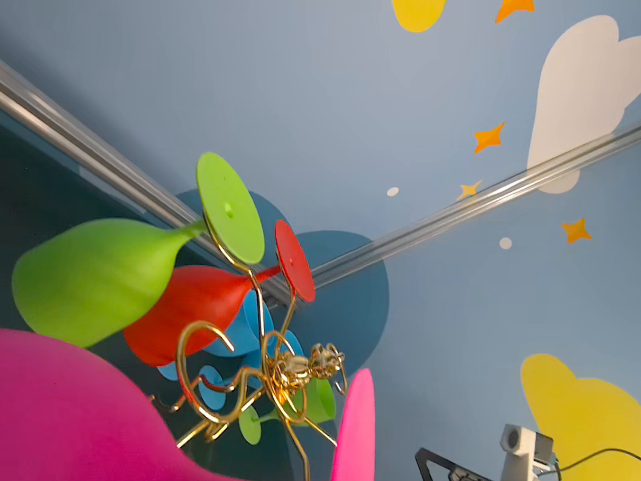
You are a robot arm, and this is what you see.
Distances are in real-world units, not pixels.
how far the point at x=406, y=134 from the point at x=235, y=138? Approx. 11.3 inches
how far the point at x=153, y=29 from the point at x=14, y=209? Approx. 9.7 inches
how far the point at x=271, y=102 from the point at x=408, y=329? Approx. 21.3 inches
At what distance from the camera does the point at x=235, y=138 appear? Approx. 25.4 inches
